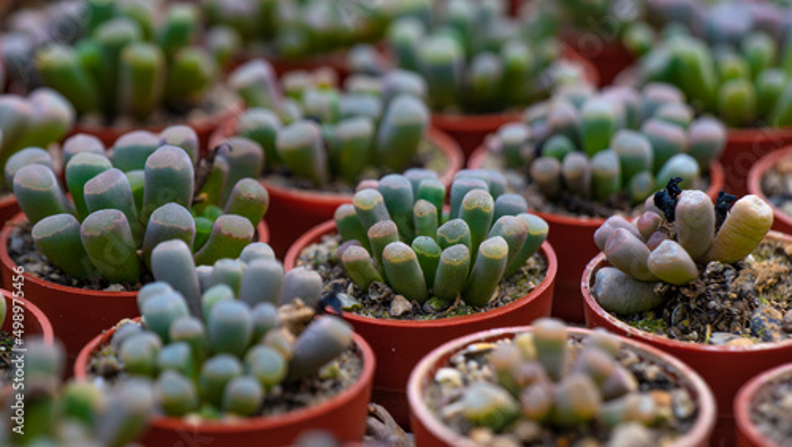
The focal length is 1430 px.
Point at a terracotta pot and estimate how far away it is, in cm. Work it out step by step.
Location: (433, 332)
Edge pixels: (357, 332), (547, 313)
Size in the image = √((547 − 357)² + (332 − 313)²) = 191 px
Real size ≈ 3.8 cm
Depth = focal length × real size ÷ size in the image = 1430 × 3.8 ÷ 191 = 28.5 cm
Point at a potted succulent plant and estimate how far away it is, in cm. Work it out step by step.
Location: (428, 267)
Edge pixels: (285, 267), (545, 244)
Size in the image = √((545 − 285)² + (267 − 244)²) = 261 px
Real size ≈ 5.4 cm
Depth = focal length × real size ÷ size in the image = 1430 × 5.4 ÷ 261 = 29.6 cm
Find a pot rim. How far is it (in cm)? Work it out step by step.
Location: (262, 419)
Edge pixels: (75, 378), (369, 387)
Size in the image = √((369 − 75)² + (387 − 378)²) = 294 px
Real size ≈ 5.3 cm
Depth = focal length × real size ÷ size in the image = 1430 × 5.3 ÷ 294 = 25.8 cm
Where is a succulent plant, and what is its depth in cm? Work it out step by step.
Location: (138, 202)
Edge pixels: (21, 205), (268, 198)
Size in the image = √((268 − 21)² + (205 − 198)²) = 247 px
Real size ≈ 5.1 cm
Depth = focal length × real size ÷ size in the image = 1430 × 5.1 ÷ 247 = 29.5 cm
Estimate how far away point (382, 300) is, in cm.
29.5
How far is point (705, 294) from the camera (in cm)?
28.5
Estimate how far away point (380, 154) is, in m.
0.36
